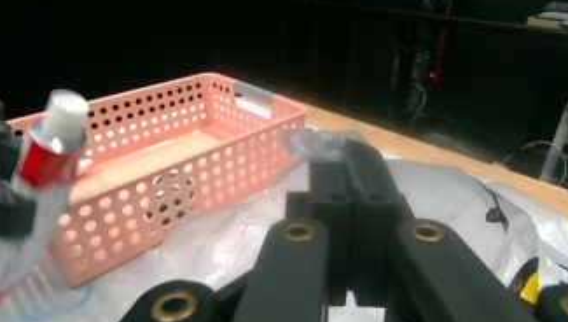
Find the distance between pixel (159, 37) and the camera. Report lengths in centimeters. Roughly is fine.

120 cm

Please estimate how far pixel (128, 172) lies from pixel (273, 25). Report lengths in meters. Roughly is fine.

1.16 m

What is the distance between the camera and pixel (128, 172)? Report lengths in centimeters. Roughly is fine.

48 cm

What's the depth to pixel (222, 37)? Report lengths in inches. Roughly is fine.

54 in

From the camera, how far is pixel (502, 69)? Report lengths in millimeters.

1666 mm

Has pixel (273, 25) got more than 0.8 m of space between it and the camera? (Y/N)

Y

